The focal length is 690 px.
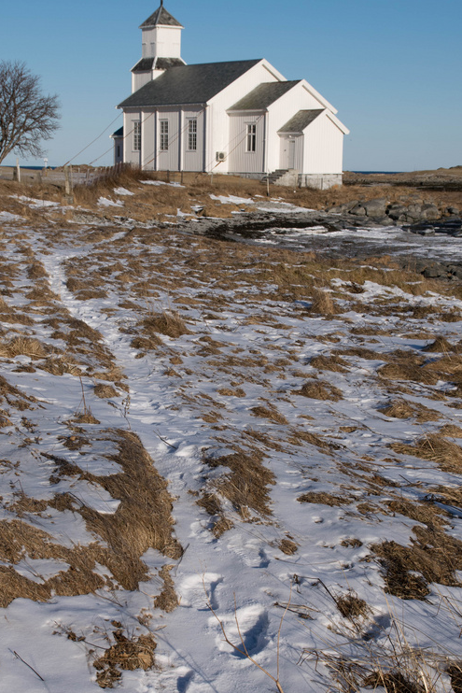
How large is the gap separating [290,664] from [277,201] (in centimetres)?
3617

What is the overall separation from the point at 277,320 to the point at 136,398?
218 inches

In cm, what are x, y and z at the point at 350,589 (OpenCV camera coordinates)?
(76, 155, 434)

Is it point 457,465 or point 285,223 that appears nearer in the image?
point 457,465

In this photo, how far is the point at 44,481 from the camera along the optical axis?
512 cm

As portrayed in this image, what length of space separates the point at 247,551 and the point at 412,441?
3.25 meters

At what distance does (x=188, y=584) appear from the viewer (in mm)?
4383

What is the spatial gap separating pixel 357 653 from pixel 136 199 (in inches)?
1224

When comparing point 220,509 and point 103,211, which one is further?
point 103,211

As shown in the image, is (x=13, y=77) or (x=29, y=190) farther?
(x=13, y=77)

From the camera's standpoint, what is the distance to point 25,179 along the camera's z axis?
42.1m

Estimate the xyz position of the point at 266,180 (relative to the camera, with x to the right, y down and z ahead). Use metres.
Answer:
(2.16, -10.23, 43.97)

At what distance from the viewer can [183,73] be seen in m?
49.6

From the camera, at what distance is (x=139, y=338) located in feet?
33.9

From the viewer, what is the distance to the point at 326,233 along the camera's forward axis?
28.9 metres

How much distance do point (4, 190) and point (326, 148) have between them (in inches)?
916

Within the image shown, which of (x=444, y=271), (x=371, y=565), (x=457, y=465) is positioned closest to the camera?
(x=371, y=565)

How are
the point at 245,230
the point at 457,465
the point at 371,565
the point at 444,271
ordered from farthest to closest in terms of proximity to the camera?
the point at 245,230 → the point at 444,271 → the point at 457,465 → the point at 371,565

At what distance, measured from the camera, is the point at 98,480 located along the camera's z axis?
5.15 meters

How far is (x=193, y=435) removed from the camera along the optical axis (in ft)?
22.0

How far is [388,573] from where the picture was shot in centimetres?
458

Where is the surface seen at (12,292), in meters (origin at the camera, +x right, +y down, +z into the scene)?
(-3.99, -0.98, 12.54)

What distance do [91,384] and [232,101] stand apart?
135 ft
